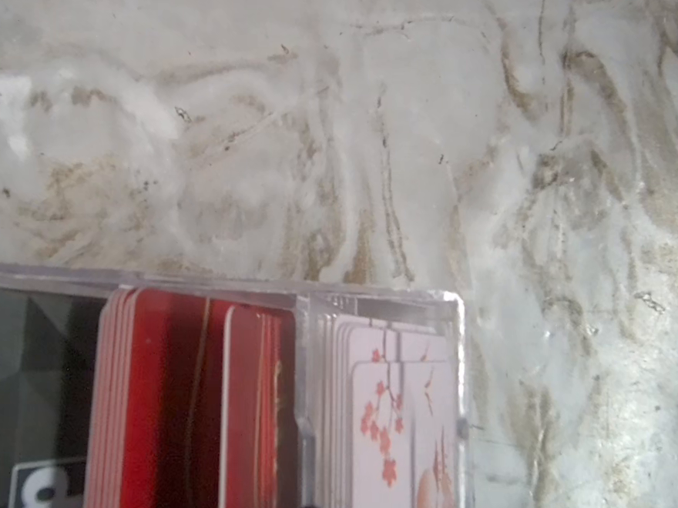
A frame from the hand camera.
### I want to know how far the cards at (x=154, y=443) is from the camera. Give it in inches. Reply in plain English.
The cards at (x=154, y=443) appears at a camera distance of 3.3 in.

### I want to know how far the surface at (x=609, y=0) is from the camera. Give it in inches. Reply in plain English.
The surface at (x=609, y=0) appears at a camera distance of 7.1 in.

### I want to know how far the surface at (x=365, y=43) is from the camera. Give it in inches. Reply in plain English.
The surface at (x=365, y=43) appears at a camera distance of 6.5 in.

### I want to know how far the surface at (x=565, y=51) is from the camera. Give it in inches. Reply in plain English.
The surface at (x=565, y=51) appears at a camera distance of 6.9 in.

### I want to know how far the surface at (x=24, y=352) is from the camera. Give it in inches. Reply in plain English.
The surface at (x=24, y=352) appears at a camera distance of 3.3 in.

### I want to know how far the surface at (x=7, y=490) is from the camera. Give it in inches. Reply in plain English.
The surface at (x=7, y=490) appears at a camera distance of 3.2 in.

